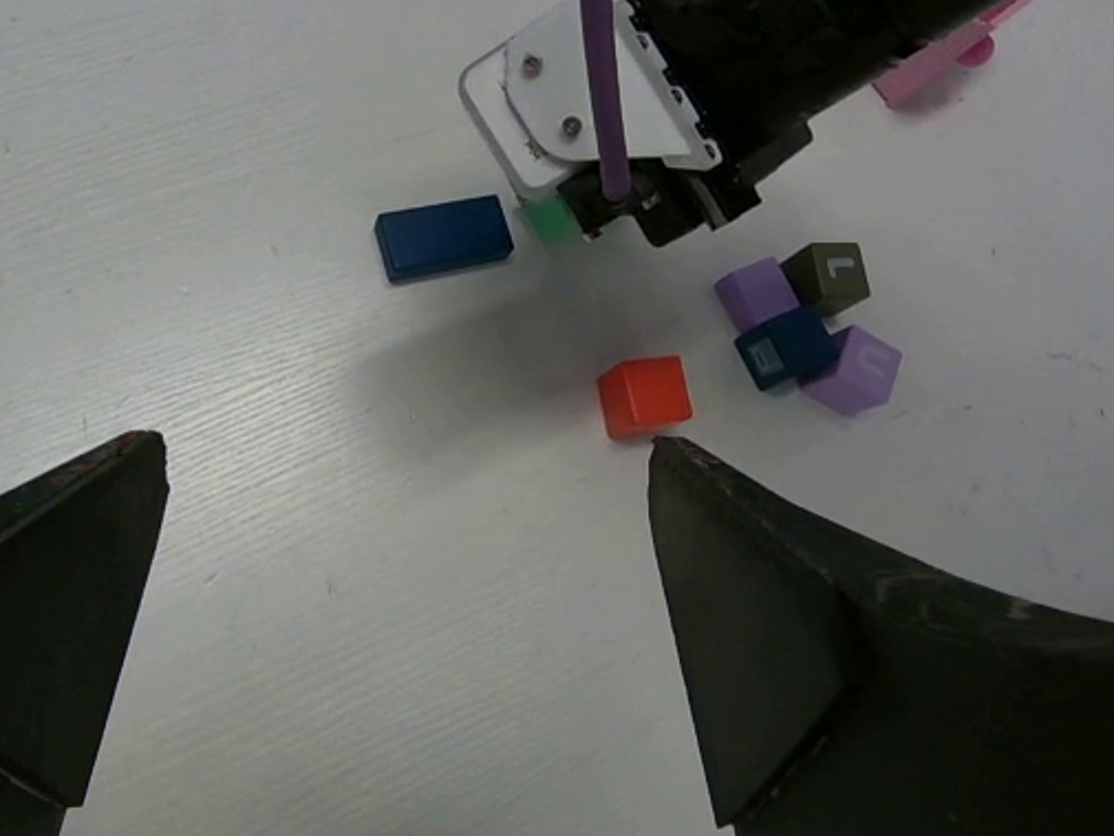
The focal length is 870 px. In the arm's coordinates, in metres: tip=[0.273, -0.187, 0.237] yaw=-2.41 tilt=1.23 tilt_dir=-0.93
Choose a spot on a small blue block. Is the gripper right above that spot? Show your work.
Small blue block: pixel (433, 239)
Where the gripper would land: (290, 572)
Error right in the picture ~ 0.055 m
Error up in the picture ~ 0.148 m
Picture right, in the arm's axes = (cos(yaw), sin(yaw)) = (cos(-2.41), sin(-2.41)) = (-0.744, -0.668)
Picture up, in the arm's axes = (-sin(yaw), cos(yaw)) = (0.668, -0.744)
Move = error right * picture right + error up * picture up = 0.055 * (-0.744, -0.668) + 0.148 * (0.668, -0.744) = (0.058, -0.147) m
Goal = tip + move = (0.273, -0.187) + (0.058, -0.147) = (0.331, -0.334) m
Distance to move = sqrt(0.058**2 + (-0.147)**2) = 0.158 m
Lined up (within 0.02 m)? 0.158 >= 0.02, so no
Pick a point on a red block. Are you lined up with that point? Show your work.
Red block: pixel (643, 393)
Where the gripper would land: (290, 572)
Error right in the picture ~ 0.147 m
Error up in the picture ~ 0.077 m
Picture right, in the arm's axes = (cos(yaw), sin(yaw)) = (cos(-2.41), sin(-2.41)) = (-0.744, -0.668)
Picture up, in the arm's axes = (-sin(yaw), cos(yaw)) = (0.668, -0.744)
Move = error right * picture right + error up * picture up = 0.147 * (-0.744, -0.668) + 0.077 * (0.668, -0.744) = (-0.058, -0.155) m
Goal = tip + move = (0.273, -0.187) + (-0.058, -0.155) = (0.215, -0.342) m
Distance to move = sqrt((-0.058)**2 + (-0.155)**2) = 0.165 m
Lined up (within 0.02 m)? 0.165 >= 0.02, so no
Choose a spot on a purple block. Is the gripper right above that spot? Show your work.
Purple block: pixel (859, 382)
Where the gripper would land: (290, 572)
Error right in the picture ~ 0.259 m
Error up in the picture ~ 0.089 m
Picture right, in the arm's axes = (cos(yaw), sin(yaw)) = (cos(-2.41), sin(-2.41)) = (-0.744, -0.668)
Picture up, in the arm's axes = (-sin(yaw), cos(yaw)) = (0.668, -0.744)
Move = error right * picture right + error up * picture up = 0.259 * (-0.744, -0.668) + 0.089 * (0.668, -0.744) = (-0.133, -0.239) m
Goal = tip + move = (0.273, -0.187) + (-0.133, -0.239) = (0.140, -0.426) m
Distance to move = sqrt((-0.133)**2 + (-0.239)**2) = 0.274 m
Lined up (within 0.02 m)? 0.274 >= 0.02, so no
